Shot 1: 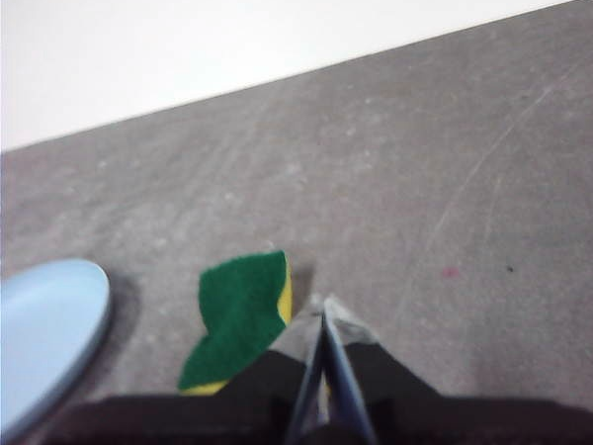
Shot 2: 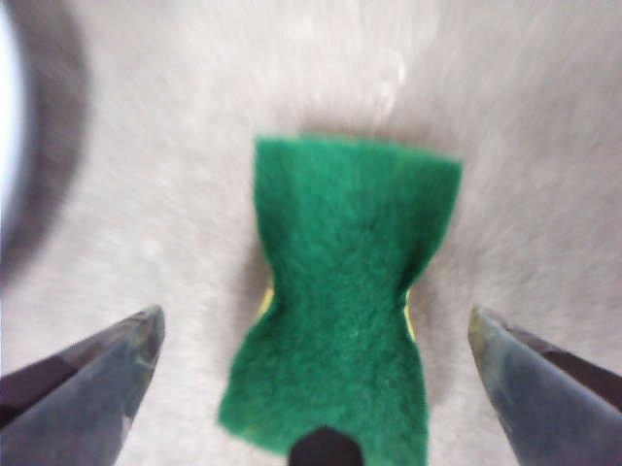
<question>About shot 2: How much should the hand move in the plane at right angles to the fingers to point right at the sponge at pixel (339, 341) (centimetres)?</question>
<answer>right by 0.7cm, down by 0.7cm</answer>
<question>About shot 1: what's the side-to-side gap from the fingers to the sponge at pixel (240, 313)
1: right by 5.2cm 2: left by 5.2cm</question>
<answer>2: left by 5.2cm</answer>
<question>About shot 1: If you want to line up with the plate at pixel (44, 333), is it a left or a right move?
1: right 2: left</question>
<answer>2: left</answer>
